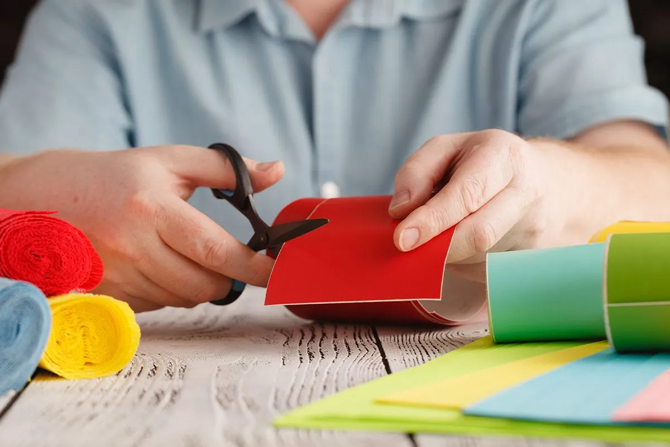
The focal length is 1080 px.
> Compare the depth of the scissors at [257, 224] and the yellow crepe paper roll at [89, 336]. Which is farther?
Probably the scissors.
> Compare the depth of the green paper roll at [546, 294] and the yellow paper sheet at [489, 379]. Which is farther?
Probably the green paper roll.
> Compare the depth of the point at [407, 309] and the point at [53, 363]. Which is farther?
Probably the point at [407, 309].
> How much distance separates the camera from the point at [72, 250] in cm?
Depth: 54.1 centimeters.
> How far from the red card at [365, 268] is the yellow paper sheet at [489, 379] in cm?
Estimated: 13.1 centimeters.
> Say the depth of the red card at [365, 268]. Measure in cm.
58.4 centimeters or so.
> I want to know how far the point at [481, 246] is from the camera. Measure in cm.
Maybe 59.7 centimeters.
